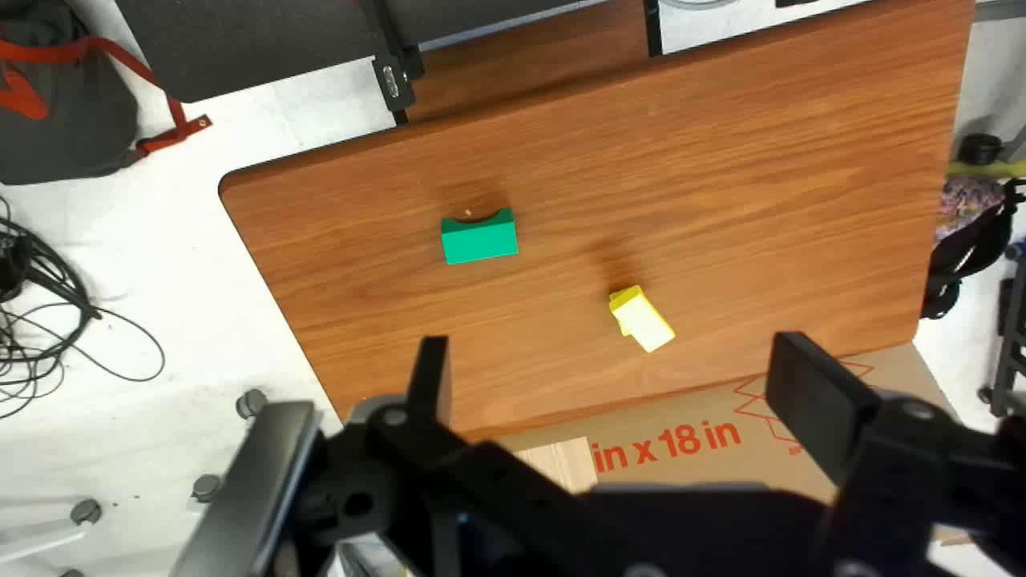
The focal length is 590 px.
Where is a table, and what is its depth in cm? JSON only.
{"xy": [761, 160], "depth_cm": 49.2}
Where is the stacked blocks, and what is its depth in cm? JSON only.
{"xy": [643, 320], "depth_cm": 51.7}
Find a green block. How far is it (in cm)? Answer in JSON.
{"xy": [479, 239], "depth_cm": 47.9}
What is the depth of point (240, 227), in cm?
49.1
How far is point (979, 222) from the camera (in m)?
1.280
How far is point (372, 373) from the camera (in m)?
0.579
